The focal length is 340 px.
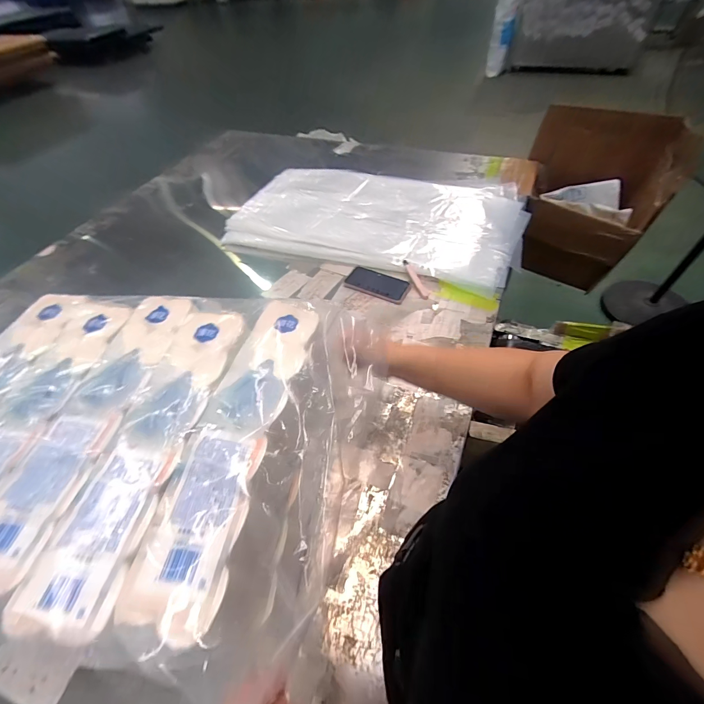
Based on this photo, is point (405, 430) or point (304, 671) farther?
point (405, 430)

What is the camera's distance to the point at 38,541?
0.32 metres

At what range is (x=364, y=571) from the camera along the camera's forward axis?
50.5 cm

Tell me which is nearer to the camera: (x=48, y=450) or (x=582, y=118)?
(x=48, y=450)

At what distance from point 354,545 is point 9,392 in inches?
20.35

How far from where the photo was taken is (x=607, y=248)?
1.08 meters

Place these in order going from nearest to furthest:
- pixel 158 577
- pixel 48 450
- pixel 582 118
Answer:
pixel 158 577
pixel 48 450
pixel 582 118

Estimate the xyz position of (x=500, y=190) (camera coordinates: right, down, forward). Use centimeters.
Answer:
(47.9, -52.0, 109.0)

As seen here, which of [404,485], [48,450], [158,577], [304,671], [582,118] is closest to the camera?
[158,577]

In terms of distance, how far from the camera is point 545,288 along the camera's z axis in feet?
5.46

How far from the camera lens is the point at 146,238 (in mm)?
1085

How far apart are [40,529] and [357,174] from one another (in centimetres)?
115.1

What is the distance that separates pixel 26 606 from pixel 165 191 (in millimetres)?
1313

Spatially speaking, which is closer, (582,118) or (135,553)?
(135,553)

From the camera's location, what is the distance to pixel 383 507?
55.6 centimetres

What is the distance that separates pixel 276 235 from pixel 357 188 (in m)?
0.34

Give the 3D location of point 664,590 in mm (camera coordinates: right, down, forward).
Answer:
(136, 104, 147)

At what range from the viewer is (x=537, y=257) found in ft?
3.66

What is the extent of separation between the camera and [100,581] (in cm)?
30.0

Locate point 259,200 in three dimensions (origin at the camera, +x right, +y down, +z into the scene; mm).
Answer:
(-302, -495, 1105)

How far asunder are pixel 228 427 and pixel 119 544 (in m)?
0.14

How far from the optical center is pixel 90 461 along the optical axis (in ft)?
1.22

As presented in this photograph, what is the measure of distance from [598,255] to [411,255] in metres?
0.66
